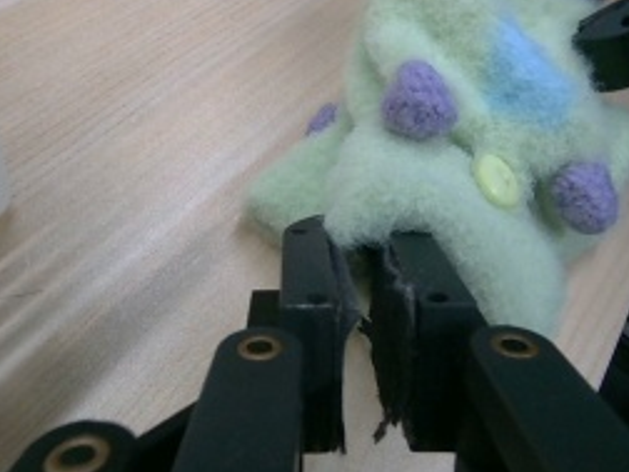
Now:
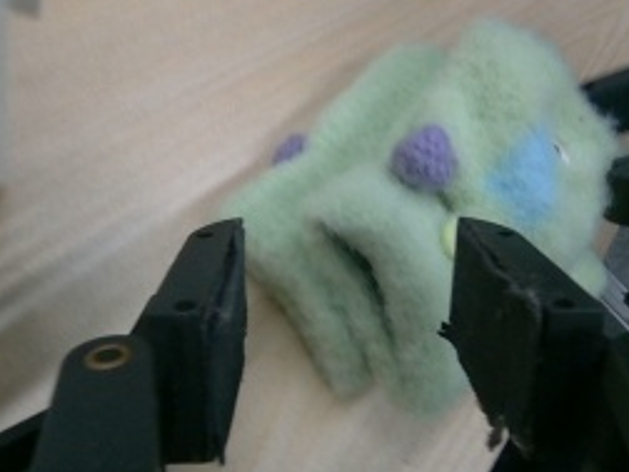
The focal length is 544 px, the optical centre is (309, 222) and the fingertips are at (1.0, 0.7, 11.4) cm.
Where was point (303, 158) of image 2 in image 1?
[333, 127]
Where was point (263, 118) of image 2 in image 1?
[275, 97]
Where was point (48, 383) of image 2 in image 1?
[83, 405]
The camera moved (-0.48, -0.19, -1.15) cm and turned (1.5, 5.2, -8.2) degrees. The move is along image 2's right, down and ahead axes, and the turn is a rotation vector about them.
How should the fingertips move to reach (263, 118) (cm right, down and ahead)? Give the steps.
Match in image 1: (275, 97)
Lens distortion: small
With the camera's turn undone = (275, 97) rotated by (-1.5, -5.2, 8.2) degrees = (243, 104)
Shift in x = 243 - 263 = -20 px
Pixels from centre = 243 - 309 = -66 px
Depth = (focal length * move right - pixels from centre * move ahead) / shift = (544 * (-0.48) - (-66) * (-1.15)) / (-20) = (-261.12 - 75.9) / (-20) = -337.02 / (-20) = 16.9 cm
Right of the camera = (x - centre x) * depth / focal length = (263 - 309) * 16.9 / 544 = -1.4 cm
Down from the camera = (y - centre y) * depth / focal length = (118 - 222) * 16.9 / 544 = -3.2 cm
From the fingertips = (right, down, depth) - fingertips = (-1.4, -3.2, 16.9) - (1.0, 0.7, 11.4) = (-2.4, -3.9, 5.5) cm
Between the fingers? no
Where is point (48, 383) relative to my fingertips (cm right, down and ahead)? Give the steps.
Match in image 1: (83, 405)
Lens distortion: small
With the camera's turn undone = (83, 405) rotated by (-1.5, -5.2, 8.2) degrees = (-6, 390)
Shift in x = -6 - 48 = -54 px
Pixels from centre = -6 - 309 = -315 px
Depth = (focal length * move right - pixels from centre * move ahead) / shift = (544 * (-0.48) - (-315) * (-1.15)) / (-54) = (-261.12 - 362.25) / (-54) = -623.37 / (-54) = 11.5 cm
Right of the camera = (x - centre x) * depth / focal length = (48 - 309) * 11.5 / 544 = -5.5 cm
Down from the camera = (y - centre y) * depth / focal length = (383 - 222) * 11.5 / 544 = 3.4 cm
From the fingertips = (right, down, depth) - fingertips = (-5.5, 3.4, 11.5) - (1.0, 0.7, 11.4) = (-6.5, 2.7, 0.1) cm
Between the fingers? no
